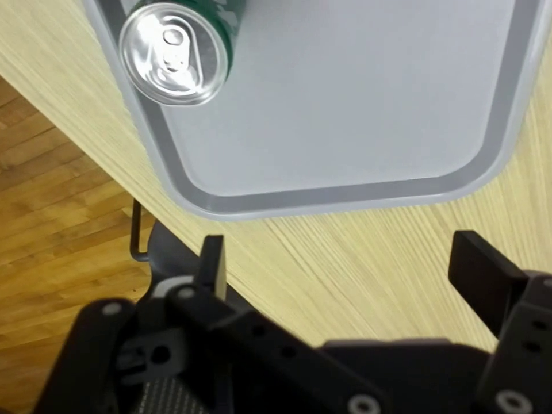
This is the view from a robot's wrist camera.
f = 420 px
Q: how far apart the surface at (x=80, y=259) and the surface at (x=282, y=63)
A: Roughly 157.2 cm in a straight line.
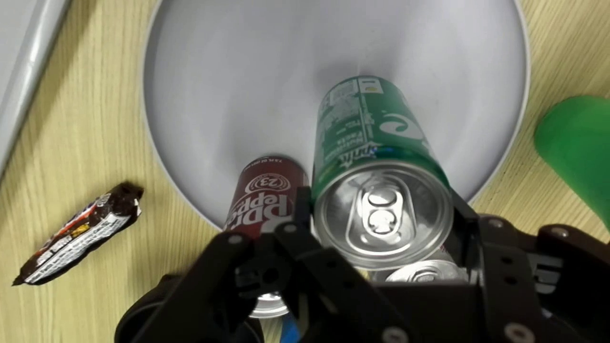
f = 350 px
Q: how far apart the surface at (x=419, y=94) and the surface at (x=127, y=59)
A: Roughly 20.5 cm in a straight line.
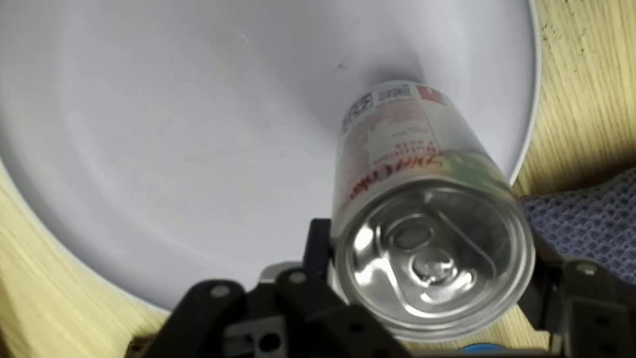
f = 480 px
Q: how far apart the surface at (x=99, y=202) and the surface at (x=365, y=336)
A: Roughly 21.7 cm in a straight line.
